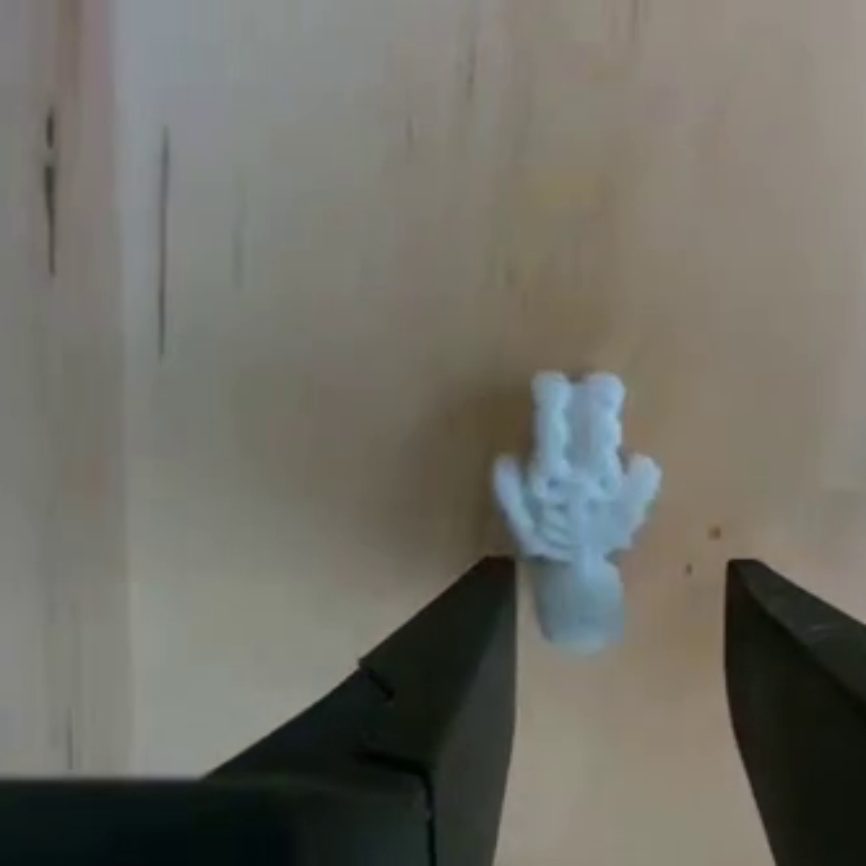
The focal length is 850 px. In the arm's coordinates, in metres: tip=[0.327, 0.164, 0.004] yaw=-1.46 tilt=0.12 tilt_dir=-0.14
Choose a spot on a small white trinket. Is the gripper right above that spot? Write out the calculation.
Small white trinket: at (573, 511)
Going straight down, the gripper lands at: (637, 607)
Offset right in the image ~ -0.009 m
Offset up in the image ~ 0.014 m
Image right, in the arm's axes = (cos(yaw), sin(yaw)) = (cos(-1.46), sin(-1.46)) = (0.111, -0.994)
Image up, in the arm's axes = (-sin(yaw), cos(yaw)) = (0.994, 0.111)
Move = offset right * image right + offset up * image up = -0.009 * (0.111, -0.994) + 0.014 * (0.994, 0.111) = (0.013, 0.010) m
New position = tip + move = (0.327, 0.164) + (0.013, 0.010) = (0.340, 0.174) m
Distance to move = sqrt(0.013**2 + 0.010**2) = 0.016 m
Lined up (within 0.02 m)? 0.016 < 0.02, so yes
